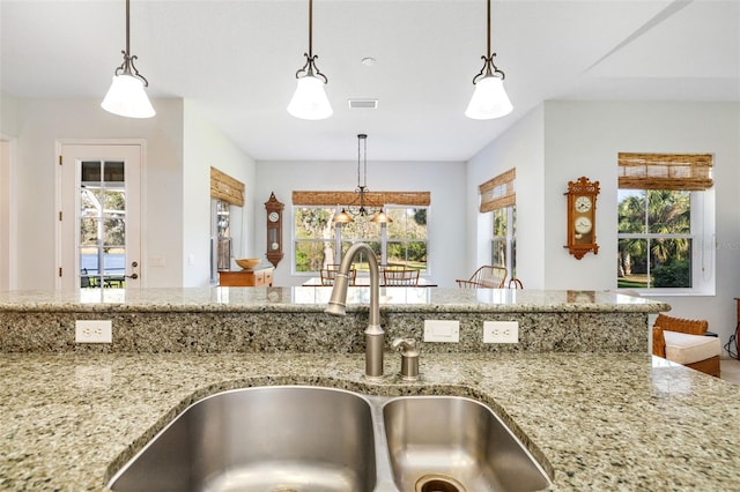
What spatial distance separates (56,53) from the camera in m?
2.59

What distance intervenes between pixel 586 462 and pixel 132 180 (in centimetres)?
396

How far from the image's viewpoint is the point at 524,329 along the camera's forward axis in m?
1.16

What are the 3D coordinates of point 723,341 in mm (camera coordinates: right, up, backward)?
(3470, -937, -3590)

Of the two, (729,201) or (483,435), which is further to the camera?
(729,201)

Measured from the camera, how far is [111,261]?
3.46m

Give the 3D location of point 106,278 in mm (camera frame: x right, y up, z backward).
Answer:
(-2490, -312, -3459)

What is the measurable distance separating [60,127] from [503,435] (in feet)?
14.5

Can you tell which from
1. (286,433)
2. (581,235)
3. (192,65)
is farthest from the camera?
(581,235)

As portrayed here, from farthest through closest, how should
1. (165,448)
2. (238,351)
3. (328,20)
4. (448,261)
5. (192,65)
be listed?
1. (448,261)
2. (192,65)
3. (328,20)
4. (238,351)
5. (165,448)

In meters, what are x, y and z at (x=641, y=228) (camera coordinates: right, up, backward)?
(2.79, 0.18, -3.75)

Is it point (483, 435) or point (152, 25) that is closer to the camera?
point (483, 435)

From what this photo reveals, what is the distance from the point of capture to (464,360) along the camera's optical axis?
1099 millimetres

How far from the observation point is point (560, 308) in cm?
114

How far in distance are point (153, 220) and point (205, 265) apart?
73 centimetres

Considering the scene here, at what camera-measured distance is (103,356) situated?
1.12 m

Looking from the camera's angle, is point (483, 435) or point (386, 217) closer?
point (483, 435)

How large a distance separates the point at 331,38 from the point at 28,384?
2.30 meters

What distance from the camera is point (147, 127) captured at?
3404mm

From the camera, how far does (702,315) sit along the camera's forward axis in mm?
3584

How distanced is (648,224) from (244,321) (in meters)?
4.20

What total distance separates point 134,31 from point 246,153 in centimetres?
313

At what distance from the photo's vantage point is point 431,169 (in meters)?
5.95
